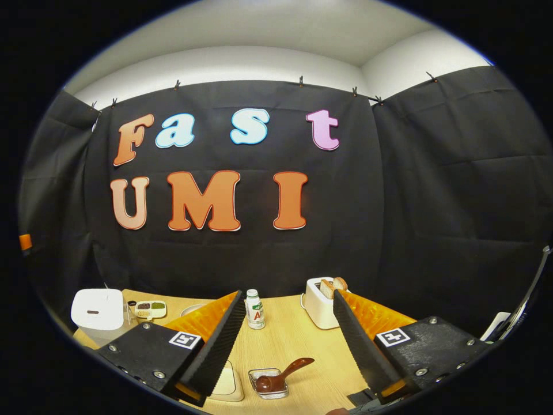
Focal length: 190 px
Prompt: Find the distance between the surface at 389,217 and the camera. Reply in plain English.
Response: The z-distance from the camera to the surface at 389,217 is 885 millimetres.

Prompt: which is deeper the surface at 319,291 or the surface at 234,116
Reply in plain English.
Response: For the surface at 319,291 versus the surface at 234,116, the deeper object is the surface at 234,116.

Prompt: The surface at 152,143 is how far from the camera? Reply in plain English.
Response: From the viewpoint of this photo, the surface at 152,143 is 781 millimetres away.

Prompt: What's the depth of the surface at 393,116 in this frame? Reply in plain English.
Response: In this image, the depth of the surface at 393,116 is roughly 806 millimetres.

